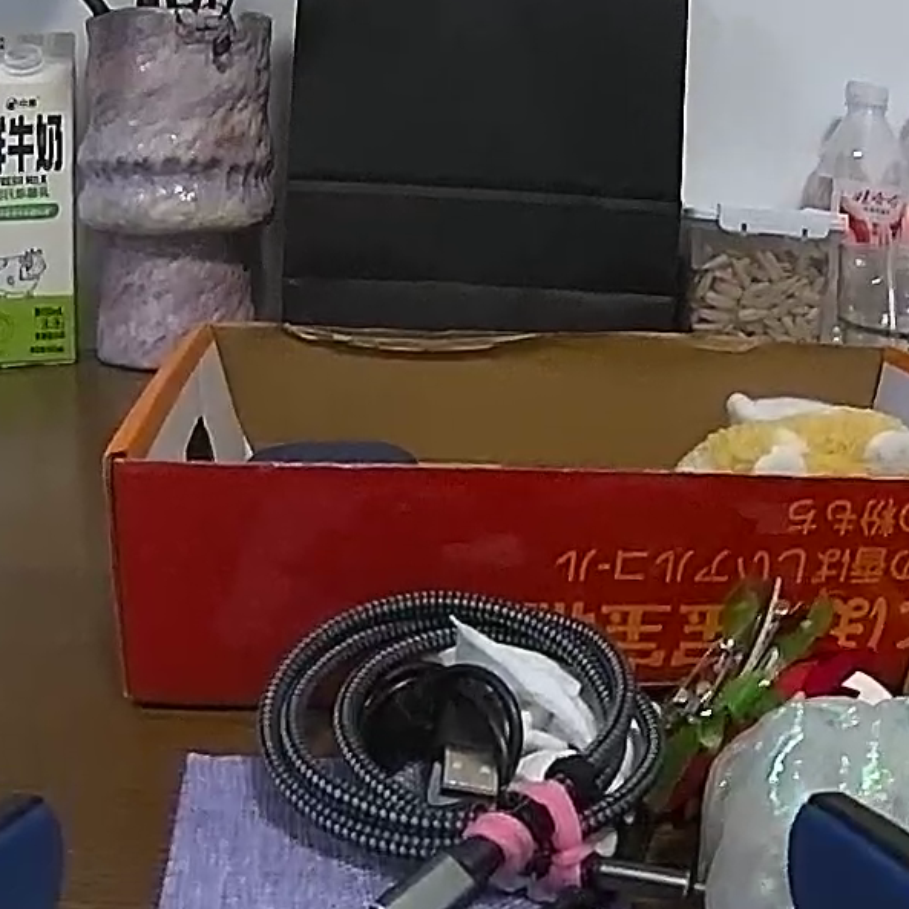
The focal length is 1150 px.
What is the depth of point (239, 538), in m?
0.30
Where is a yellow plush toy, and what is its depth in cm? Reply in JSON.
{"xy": [803, 434], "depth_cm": 42.8}
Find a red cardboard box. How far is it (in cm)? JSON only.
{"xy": [635, 581], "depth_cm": 30.9}
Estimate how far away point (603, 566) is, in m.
0.31
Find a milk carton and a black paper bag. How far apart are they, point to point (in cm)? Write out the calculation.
Milk carton: pixel (22, 224), depth ≈ 73.8 cm
Black paper bag: pixel (494, 111), depth ≈ 70.4 cm
Offset across the image ≈ 32.8 cm
Depth offset = 73.8 - 70.4 = 3.4 cm
Distance = √(offset across the image² + depth offset²) = √(32.8² + 3.4²) = 33.0 cm
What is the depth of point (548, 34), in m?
0.69
